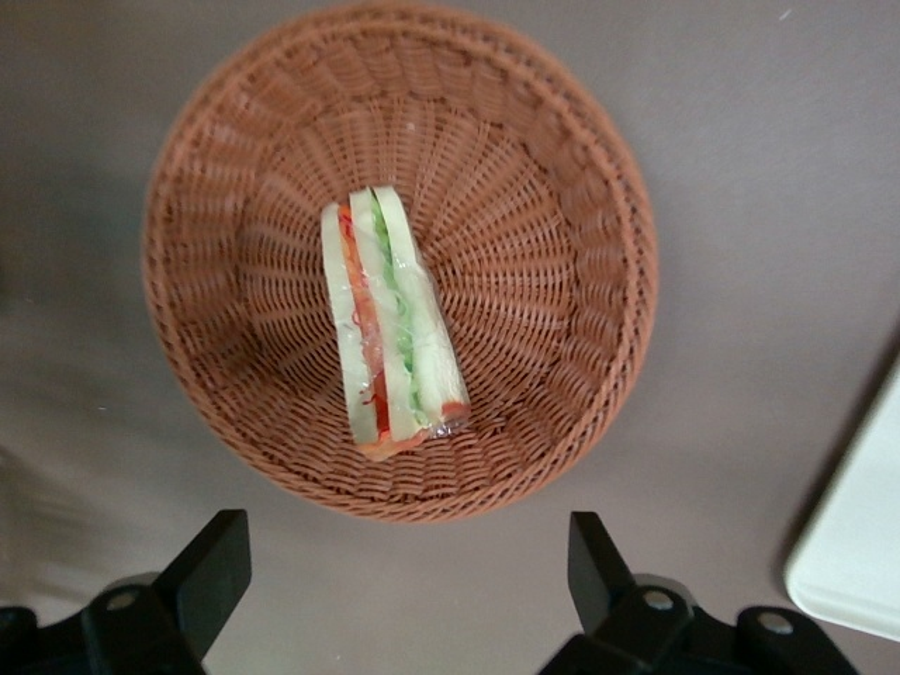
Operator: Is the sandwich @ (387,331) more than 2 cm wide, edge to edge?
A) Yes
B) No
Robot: A)
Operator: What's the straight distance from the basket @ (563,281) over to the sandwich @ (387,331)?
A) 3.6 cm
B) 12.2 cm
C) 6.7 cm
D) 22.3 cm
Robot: B)
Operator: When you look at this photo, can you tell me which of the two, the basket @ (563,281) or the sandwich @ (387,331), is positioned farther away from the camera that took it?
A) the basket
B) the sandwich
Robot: A)
